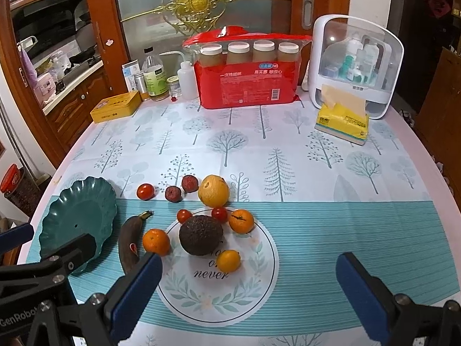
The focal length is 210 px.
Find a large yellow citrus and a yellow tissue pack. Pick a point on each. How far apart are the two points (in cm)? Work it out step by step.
Large yellow citrus: at (212, 192), depth ~ 34.3 cm
Yellow tissue pack: at (341, 118), depth ~ 45.9 cm
Offset across the image ~ 33.6 cm
Depth offset = 45.9 - 34.3 = 11.6 cm
Distance = sqrt(offset across the image**2 + depth offset**2) = sqrt(33.6**2 + 11.6**2) = 35.5 cm
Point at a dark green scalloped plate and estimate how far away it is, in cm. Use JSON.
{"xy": [85, 207], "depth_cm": 36.9}
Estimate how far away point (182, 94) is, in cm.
62.5
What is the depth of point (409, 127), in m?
0.548
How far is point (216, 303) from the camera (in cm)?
27.6
